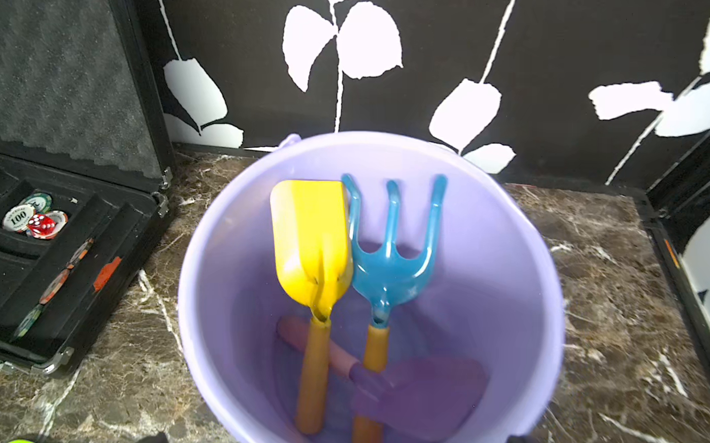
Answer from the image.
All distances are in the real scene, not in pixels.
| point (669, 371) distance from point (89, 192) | 26.3 in |
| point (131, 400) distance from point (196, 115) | 14.3 in |
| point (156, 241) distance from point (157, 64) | 8.6 in |
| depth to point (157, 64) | 17.5 in |
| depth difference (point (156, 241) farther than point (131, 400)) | 3.6 in |
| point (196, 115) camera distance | 19.6 in |
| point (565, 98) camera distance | 17.3 in |
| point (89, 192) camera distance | 15.9 in |
